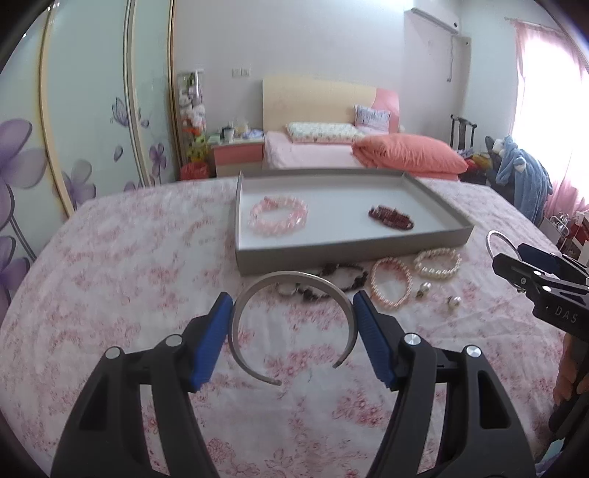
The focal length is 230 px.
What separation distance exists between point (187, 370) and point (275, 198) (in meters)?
0.292

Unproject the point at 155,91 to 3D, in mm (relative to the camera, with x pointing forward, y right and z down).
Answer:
(1260, -1102, -1187)

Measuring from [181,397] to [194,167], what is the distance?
2094 millimetres

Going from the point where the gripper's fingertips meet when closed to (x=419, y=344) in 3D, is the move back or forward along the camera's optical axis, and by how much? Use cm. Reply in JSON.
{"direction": "back", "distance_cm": 6.4}

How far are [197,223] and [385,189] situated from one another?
1.088ft

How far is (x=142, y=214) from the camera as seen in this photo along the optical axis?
12.46 inches

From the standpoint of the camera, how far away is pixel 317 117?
1.989 meters

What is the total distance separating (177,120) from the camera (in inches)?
68.15

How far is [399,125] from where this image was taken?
85.03 inches

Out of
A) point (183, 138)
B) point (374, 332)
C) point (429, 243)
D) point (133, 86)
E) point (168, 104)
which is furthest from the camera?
point (183, 138)

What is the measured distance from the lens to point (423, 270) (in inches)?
8.78

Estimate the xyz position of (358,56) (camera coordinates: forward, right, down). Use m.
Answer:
(1.679, 0.669, -1.891)

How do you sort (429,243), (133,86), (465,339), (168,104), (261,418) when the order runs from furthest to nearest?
(168,104), (133,86), (429,243), (465,339), (261,418)

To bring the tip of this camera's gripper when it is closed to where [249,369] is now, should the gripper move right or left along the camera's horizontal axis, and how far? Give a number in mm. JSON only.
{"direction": "left", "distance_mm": 23}

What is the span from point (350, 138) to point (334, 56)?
0.974 m

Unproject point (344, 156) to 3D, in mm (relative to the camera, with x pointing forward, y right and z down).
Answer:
(1528, 364, -605)

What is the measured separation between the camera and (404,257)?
0.249 m

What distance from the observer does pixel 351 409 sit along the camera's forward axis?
121 millimetres

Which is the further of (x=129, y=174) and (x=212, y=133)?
(x=212, y=133)

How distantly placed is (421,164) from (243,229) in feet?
4.103

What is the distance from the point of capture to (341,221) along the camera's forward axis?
0.305 m

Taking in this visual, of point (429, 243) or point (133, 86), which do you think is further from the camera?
point (133, 86)

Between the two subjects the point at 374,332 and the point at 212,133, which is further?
the point at 212,133

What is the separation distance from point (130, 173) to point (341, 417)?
1548 mm

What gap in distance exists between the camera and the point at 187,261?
0.772 feet

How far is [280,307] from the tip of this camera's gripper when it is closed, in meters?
0.070

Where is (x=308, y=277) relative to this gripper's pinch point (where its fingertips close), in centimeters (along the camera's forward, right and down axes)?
(-0.3, 0.9, -1.3)
